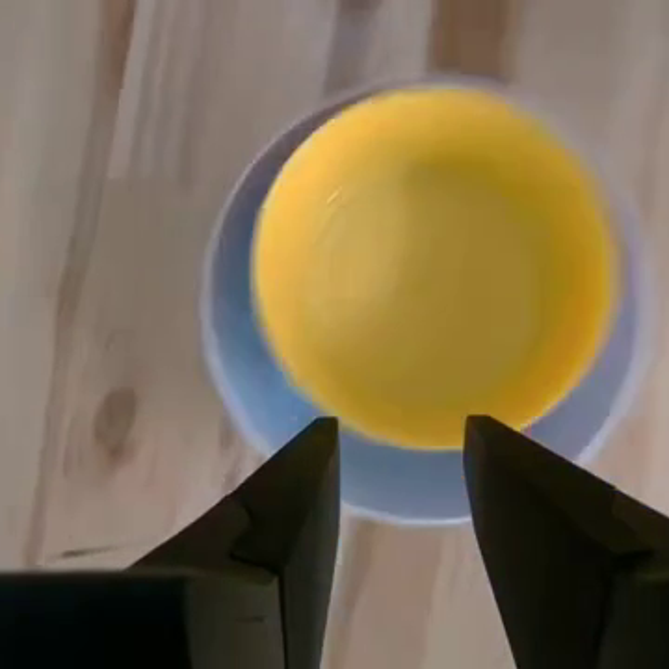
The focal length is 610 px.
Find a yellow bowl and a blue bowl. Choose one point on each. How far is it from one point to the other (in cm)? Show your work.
Yellow bowl: pixel (435, 262), depth ≈ 23.2 cm
Blue bowl: pixel (402, 484), depth ≈ 21.5 cm
Difference across the image ≈ 8.2 cm
Depth difference = 23.2 - 21.5 = 1.7 cm
Total distance = √(difference across the image² + depth difference²) = √(8.2² + 1.7²) = 8.4 cm
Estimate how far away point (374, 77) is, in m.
0.271
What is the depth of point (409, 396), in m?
0.219
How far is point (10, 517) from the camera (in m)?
0.265
